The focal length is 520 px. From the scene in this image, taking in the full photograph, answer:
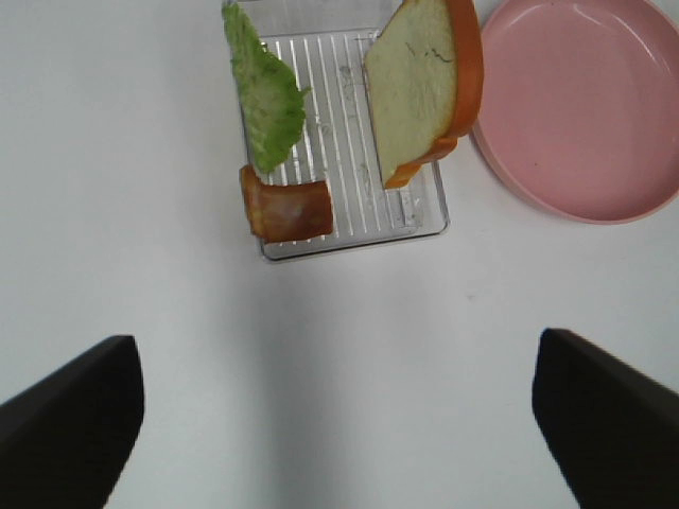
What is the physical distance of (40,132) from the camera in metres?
0.374

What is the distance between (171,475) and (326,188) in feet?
0.743

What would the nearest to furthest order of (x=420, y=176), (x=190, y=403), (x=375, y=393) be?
1. (x=190, y=403)
2. (x=375, y=393)
3. (x=420, y=176)

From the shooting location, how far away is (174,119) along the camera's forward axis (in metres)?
0.392

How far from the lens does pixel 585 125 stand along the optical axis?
0.447 metres

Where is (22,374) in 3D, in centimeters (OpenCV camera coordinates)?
(-20.7, 9.4, 34.7)

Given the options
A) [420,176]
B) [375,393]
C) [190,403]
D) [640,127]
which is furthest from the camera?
[640,127]

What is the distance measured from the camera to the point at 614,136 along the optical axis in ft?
1.478

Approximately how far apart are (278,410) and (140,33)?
29.8 cm

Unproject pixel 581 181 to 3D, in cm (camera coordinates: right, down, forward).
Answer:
(20.3, -4.1, 43.9)

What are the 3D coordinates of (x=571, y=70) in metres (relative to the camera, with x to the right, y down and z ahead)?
(0.201, -0.138, 0.453)

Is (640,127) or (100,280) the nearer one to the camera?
(100,280)

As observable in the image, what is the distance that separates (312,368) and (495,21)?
1.025 ft

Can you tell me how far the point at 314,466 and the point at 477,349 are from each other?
0.149 meters

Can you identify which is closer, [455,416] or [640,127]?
[455,416]

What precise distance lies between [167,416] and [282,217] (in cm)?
15.8

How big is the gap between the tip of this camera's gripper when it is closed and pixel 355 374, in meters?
0.275

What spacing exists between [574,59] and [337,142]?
22.2cm

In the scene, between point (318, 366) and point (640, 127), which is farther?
point (640, 127)

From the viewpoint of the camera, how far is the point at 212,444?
36.1 centimetres

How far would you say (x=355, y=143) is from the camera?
414 millimetres

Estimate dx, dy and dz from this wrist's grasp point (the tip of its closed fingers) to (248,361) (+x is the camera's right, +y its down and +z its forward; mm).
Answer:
(-63, 61, 253)

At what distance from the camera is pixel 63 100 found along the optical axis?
38.0 centimetres

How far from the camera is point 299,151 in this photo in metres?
0.405

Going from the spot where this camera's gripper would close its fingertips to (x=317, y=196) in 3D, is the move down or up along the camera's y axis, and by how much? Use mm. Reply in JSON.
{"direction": "up", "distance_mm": 58}

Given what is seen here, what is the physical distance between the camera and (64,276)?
36.1 centimetres

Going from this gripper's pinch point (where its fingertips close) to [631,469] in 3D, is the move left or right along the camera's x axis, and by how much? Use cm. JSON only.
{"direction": "right", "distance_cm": 4.9}
